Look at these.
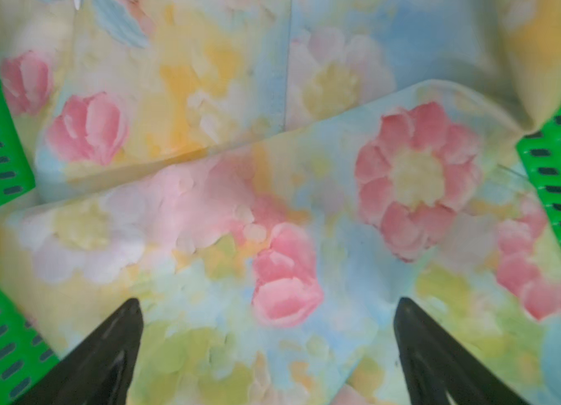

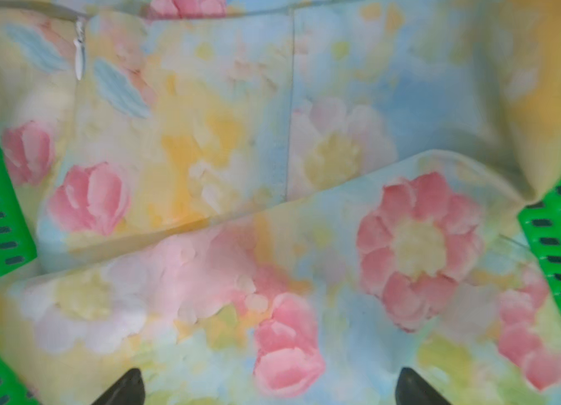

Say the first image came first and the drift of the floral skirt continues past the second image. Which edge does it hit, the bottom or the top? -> the bottom
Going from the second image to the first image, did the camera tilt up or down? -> down
